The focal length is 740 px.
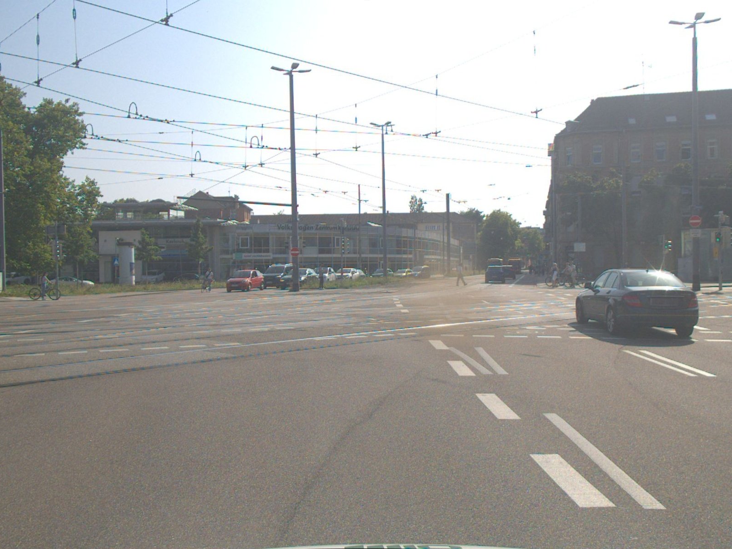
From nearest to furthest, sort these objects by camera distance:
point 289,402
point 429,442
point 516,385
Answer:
point 429,442, point 289,402, point 516,385

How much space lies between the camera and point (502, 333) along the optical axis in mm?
16435

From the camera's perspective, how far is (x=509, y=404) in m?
8.56

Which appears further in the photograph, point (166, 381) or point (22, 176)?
point (22, 176)

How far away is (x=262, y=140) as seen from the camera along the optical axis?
2971 centimetres

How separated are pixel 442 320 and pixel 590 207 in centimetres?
5876

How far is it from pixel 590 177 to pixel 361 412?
229ft

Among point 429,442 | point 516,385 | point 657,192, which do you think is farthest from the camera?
point 657,192

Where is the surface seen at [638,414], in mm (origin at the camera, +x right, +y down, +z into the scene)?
(2950, 1441, 8012)

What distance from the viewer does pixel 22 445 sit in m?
6.45

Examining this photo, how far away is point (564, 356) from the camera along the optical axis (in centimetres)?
1271

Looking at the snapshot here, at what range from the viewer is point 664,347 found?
14.2m

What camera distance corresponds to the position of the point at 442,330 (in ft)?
56.3

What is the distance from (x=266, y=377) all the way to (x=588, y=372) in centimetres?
476

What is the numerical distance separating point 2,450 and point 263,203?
42.4 m

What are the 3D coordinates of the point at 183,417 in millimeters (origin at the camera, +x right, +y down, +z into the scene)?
(-1919, 1437, 7755)

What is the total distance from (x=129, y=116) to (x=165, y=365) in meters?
9.93

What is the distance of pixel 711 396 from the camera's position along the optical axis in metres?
9.21

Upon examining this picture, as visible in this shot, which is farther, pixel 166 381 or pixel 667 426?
pixel 166 381

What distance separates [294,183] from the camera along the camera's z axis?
47.6 m

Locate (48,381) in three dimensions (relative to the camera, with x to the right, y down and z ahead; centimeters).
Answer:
(-431, 138, 1001)

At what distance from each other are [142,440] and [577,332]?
12.3m

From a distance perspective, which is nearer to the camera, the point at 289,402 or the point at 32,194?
the point at 289,402
